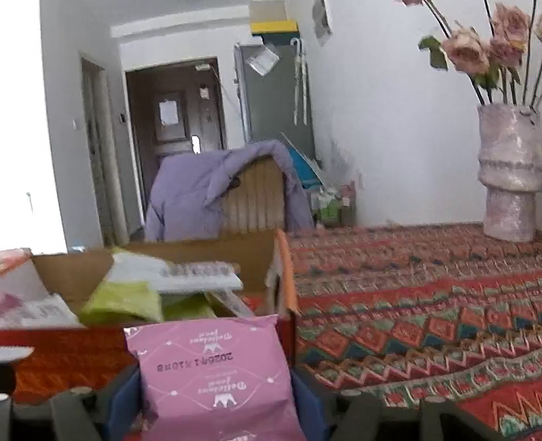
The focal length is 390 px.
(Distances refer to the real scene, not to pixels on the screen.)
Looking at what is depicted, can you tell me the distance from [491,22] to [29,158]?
2.949 metres

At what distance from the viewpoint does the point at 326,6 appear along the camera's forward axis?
2.055 metres

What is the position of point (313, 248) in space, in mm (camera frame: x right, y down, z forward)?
(68, 44, 624)

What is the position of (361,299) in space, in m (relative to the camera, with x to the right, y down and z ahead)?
(0.099, 0.082, 0.407)

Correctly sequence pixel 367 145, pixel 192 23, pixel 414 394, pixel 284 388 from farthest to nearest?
1. pixel 192 23
2. pixel 367 145
3. pixel 414 394
4. pixel 284 388

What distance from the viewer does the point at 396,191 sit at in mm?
1515

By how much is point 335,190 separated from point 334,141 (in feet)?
1.603

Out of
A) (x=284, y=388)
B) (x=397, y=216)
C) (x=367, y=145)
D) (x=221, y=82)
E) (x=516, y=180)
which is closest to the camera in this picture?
(x=284, y=388)

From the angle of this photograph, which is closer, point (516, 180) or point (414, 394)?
point (414, 394)

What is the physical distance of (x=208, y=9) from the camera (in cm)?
409.6

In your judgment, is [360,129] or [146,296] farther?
[360,129]

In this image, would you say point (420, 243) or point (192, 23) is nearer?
point (420, 243)

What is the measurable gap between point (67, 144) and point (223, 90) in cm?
234.3

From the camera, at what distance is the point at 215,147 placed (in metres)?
4.807

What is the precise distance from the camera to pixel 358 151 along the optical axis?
1995mm

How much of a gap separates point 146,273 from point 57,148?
2884mm

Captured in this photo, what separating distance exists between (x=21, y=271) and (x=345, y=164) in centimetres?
205.6

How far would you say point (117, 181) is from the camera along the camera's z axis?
4023mm

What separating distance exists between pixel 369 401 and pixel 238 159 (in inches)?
48.16

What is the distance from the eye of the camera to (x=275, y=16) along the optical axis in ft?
11.563

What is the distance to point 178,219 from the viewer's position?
1263 millimetres

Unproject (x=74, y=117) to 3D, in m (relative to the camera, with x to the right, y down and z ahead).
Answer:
(-1.676, -0.966, 3.027)

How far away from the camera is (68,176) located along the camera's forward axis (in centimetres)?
282.4
